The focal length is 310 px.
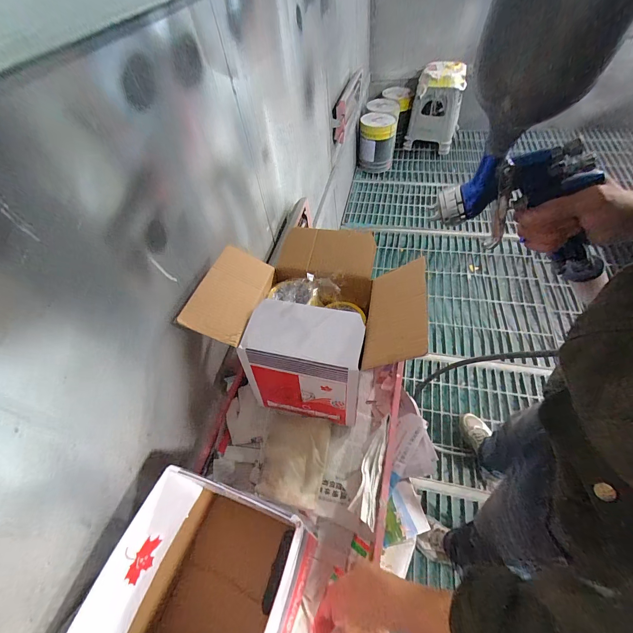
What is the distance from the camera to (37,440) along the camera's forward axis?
33.4 centimetres

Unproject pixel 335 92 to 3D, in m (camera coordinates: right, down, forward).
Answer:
(0.107, -1.228, 1.707)

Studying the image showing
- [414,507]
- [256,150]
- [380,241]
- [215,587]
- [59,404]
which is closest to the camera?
[59,404]

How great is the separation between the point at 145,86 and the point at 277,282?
368 millimetres

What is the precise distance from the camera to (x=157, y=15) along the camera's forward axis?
43.8 centimetres

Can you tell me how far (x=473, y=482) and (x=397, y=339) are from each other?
101.7 cm

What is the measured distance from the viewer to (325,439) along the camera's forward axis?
587 mm

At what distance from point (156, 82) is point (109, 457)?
0.554 m

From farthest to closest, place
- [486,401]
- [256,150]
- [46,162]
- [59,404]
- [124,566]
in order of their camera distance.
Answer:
[486,401], [256,150], [124,566], [59,404], [46,162]

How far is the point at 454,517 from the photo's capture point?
1143 millimetres

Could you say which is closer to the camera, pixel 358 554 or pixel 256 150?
pixel 358 554

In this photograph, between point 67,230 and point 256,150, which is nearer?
point 67,230

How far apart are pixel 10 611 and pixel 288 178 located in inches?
50.13

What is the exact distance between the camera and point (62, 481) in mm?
365

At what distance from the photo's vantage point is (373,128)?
6.726ft

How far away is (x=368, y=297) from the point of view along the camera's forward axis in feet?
2.042

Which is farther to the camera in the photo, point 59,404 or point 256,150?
point 256,150

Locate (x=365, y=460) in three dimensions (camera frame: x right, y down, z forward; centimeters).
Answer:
(8.6, 25.2, 54.6)

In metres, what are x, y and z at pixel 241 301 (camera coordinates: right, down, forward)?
(-0.137, -0.027, 0.567)

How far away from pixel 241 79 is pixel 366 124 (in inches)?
63.61

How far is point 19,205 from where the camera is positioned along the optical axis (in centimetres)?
30.0

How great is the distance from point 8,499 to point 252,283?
1.392 ft

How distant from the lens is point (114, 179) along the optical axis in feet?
1.323
